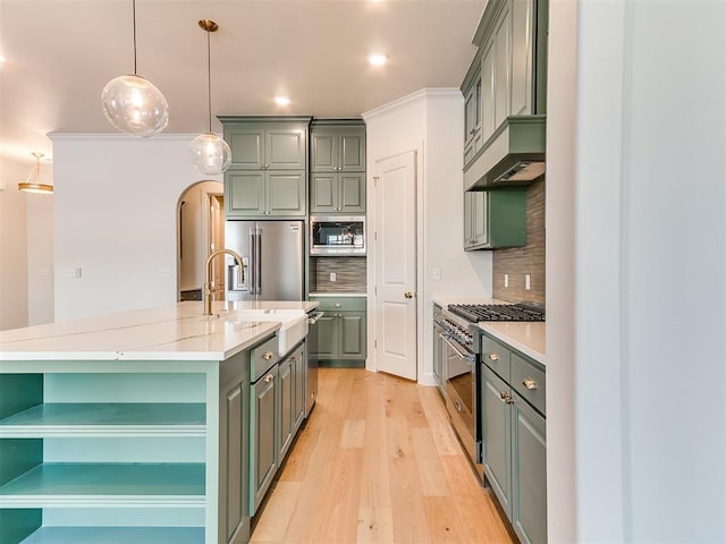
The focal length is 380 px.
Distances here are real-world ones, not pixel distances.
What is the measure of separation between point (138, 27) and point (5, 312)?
603 centimetres

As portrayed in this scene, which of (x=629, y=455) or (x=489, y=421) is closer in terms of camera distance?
(x=629, y=455)

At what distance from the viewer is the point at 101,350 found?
1280 mm

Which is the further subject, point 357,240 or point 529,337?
point 357,240

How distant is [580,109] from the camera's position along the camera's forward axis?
29.1 inches

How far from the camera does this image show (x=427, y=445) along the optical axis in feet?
8.22

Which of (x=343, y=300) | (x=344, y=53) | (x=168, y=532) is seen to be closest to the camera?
(x=168, y=532)

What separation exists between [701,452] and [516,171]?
1864 millimetres

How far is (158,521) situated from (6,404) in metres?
0.72

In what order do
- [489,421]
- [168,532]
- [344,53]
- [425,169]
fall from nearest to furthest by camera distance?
[168,532]
[489,421]
[344,53]
[425,169]

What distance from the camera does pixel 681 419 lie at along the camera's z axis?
2.43ft

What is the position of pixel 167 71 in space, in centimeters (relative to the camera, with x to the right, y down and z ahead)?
(-181, -185, 348)

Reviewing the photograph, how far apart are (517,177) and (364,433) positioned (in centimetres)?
206

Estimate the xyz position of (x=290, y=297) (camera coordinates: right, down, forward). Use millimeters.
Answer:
(-856, 303, 4461)

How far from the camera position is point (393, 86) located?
12.2ft

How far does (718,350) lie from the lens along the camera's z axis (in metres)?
0.73

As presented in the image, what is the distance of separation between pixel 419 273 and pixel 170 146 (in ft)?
12.6

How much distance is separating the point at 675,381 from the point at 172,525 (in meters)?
1.74

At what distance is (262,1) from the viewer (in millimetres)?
2535

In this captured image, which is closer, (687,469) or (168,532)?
(687,469)

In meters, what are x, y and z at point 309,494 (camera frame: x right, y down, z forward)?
(-0.28, 1.17, 1.97)

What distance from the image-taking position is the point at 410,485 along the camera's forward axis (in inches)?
80.4

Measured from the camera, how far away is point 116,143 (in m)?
5.06
